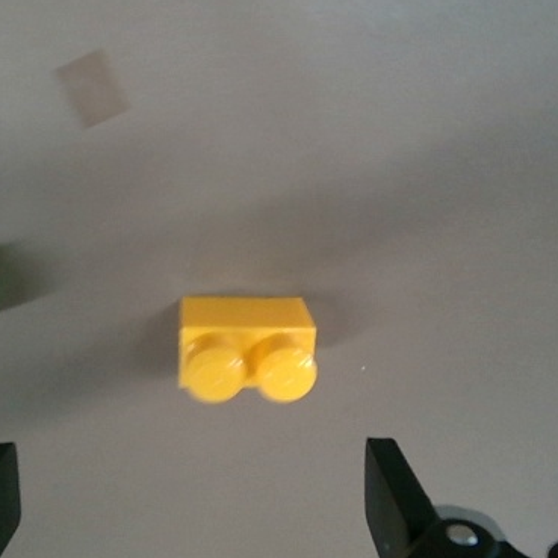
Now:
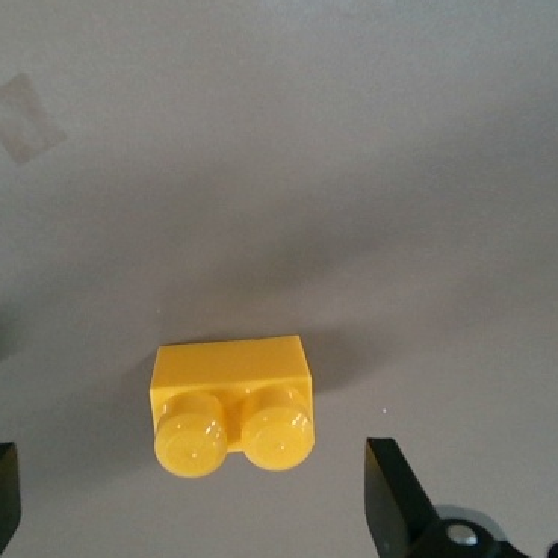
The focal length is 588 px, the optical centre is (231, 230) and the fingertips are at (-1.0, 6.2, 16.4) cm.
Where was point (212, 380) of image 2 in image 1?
[232, 325]
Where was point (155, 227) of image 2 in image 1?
[192, 194]
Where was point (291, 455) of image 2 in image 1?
[296, 389]
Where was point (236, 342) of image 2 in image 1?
[249, 298]
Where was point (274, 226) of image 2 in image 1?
[293, 203]
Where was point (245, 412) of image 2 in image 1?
[260, 352]
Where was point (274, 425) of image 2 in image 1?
[284, 364]
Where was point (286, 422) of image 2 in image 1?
[294, 362]
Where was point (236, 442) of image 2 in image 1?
[251, 377]
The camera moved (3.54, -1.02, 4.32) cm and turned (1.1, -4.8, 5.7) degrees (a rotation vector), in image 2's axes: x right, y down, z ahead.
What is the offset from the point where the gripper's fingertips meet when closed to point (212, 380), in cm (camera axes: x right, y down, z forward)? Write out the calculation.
In image 1: (232, 325)
Lens distortion: small
Corrected for the turn = (232, 325) rotated by (-1.1, 4.8, -5.7) degrees = (291, 334)
Parallax in x = 291 − 212 = 79 px
Pixels from centre = 291 − 231 = 60 px
Depth = (focal length × move right − pixels from centre × move ahead) / parallax = (588 × 3.54 − 60 × 4.32) / 79 = (2081.52 − 259.2) / 79 = 1822.32 / 79 = 23.1 cm
Right of the camera = (x − centre x) × depth / focal length = (212 − 231) × 23.1 / 588 = -0.7 cm
Down from the camera = (y − centre y) × depth / focal length = (380 − 230) × 23.1 / 588 = 5.9 cm
Offset = (right, down, depth) − fingertips = (-0.7, 5.9, 23.1) − (-1.0, 6.2, 16.4) = (0.3, -0.3, 6.7) cm
If I closed now, would that point be between the fingertips? no
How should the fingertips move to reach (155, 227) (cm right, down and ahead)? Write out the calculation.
In image 1: (192, 194)
Lens distortion: small
Corrected for the turn = (192, 194) rotated by (-1.1, 4.8, -5.7) degrees = (238, 207)
Parallax in x = 238 − 155 = 83 px
Pixels from centre = 238 − 231 = 7 px
Depth = (focal length × move right − pixels from centre × move ahead) / parallax = (588 × 3.54 − 7 × 4.32) / 83 = (2081.52 − 30.24) / 83 = 2051.28 / 83 = 24.7 cm
Right of the camera = (x − centre x) × depth / focal length = (155 − 231) × 24.7 / 588 = -3.2 cm
Down from the camera = (y − centre y) × depth / focal length = (227 − 230) × 24.7 / 588 = -0.1 cm
Offset = (right, down, depth) − fingertips = (-3.2, -0.1, 24.7) − (-1.0, 6.2, 16.4) = (-2.2, -6.3, 8.3) cm
If I closed now, would that point be between the fingertips? no
